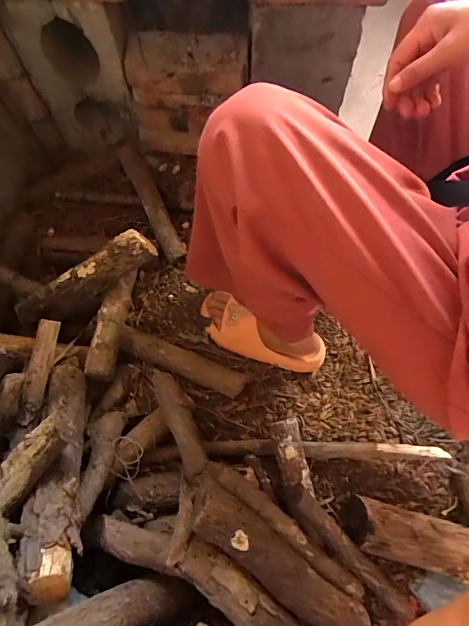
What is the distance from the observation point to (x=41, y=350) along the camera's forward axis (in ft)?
2.110

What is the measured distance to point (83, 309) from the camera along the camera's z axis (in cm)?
76.5

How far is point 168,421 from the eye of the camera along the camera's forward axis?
25.20 inches

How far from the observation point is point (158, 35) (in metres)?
0.836

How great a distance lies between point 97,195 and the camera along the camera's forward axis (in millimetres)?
967

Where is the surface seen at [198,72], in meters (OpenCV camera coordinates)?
(-0.077, -0.509, 0.809)

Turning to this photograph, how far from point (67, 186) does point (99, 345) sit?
596 millimetres

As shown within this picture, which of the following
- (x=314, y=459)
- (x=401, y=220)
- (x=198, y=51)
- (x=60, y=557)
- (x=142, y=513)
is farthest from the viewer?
(x=198, y=51)

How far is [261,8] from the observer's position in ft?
2.277

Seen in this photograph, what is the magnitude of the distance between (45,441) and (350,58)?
87.1cm

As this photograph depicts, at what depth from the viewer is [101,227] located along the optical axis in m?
0.924

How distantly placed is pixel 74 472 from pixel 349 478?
48.2cm

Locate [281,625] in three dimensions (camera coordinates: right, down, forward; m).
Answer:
(0.063, 0.420, 0.515)

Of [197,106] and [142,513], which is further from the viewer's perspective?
[197,106]

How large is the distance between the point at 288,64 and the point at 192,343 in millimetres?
604

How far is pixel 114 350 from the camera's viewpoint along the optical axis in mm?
681

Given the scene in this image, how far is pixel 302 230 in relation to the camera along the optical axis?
1.183 feet

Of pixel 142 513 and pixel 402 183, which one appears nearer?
pixel 402 183

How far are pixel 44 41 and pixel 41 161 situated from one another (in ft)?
1.188

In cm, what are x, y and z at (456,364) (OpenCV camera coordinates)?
(20.8, 4.8, 35.7)

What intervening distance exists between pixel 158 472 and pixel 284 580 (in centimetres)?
26.9

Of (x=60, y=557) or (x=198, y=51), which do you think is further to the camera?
(x=198, y=51)

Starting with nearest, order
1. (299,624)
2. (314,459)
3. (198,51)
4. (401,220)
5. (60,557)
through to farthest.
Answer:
(401,220)
(60,557)
(299,624)
(314,459)
(198,51)
